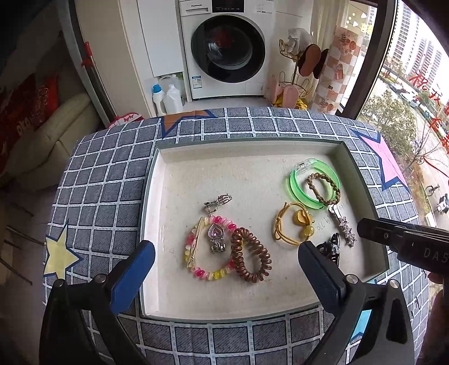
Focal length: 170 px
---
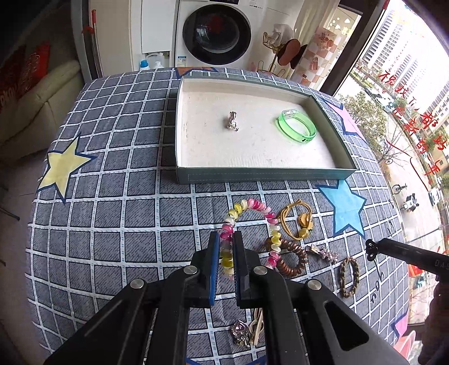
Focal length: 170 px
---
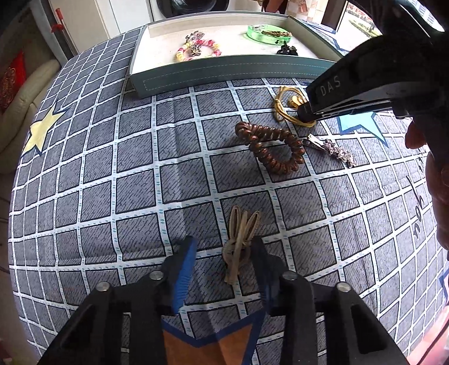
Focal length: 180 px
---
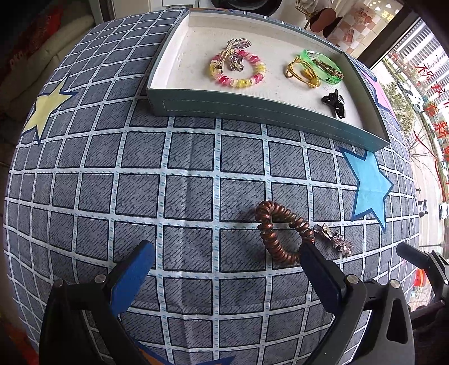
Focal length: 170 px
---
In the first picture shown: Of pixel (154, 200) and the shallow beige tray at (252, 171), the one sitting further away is the shallow beige tray at (252, 171).
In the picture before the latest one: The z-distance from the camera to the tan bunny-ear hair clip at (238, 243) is 12.3 cm.
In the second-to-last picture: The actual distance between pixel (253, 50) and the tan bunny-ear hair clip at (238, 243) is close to 25.7 cm.
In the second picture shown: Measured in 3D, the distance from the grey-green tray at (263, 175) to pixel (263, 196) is 2.7 cm.
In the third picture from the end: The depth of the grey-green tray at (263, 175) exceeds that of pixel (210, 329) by 7.3 cm.
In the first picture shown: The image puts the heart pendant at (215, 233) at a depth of 19.0 cm.
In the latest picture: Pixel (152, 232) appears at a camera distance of 12.0 cm.
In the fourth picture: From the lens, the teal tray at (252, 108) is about 13.0 cm away.
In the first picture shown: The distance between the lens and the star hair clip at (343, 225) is 19.0 cm.
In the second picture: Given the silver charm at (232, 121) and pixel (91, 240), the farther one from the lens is the silver charm at (232, 121).
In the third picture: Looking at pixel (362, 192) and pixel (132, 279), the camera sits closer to pixel (132, 279).
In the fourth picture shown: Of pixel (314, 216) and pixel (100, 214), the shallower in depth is pixel (100, 214).
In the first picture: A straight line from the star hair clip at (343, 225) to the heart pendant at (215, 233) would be 16.7 cm long.
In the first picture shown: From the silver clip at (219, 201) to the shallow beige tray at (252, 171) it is 6.8 cm.
